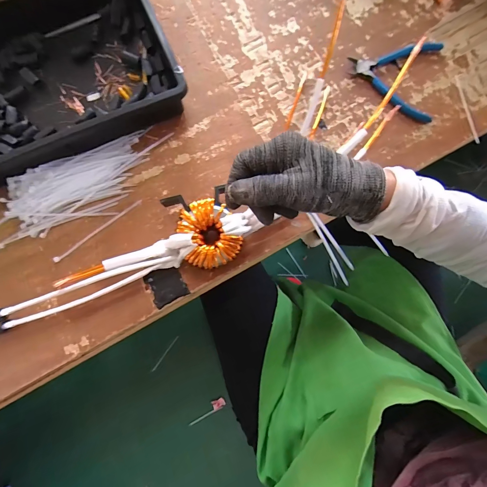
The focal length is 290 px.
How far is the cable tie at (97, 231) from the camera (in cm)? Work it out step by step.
Edges: (53, 261), (141, 201)
Actual size ~ 15.3 cm
Apparent size = sqrt((141 - 53)**2 + (261 - 201)**2) = 107 px
Depth = focal length * actual size / apparent size = 290 * 15.3 / 107 = 41.5 cm
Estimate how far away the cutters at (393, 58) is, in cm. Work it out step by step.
Edges: (348, 58), (431, 121)
Actual size ~ 15.7 cm
Apparent size = sqrt((431 - 348)**2 + (121 - 58)**2) = 104 px
Depth = focal length * actual size / apparent size = 290 * 15.7 / 104 = 43.8 cm
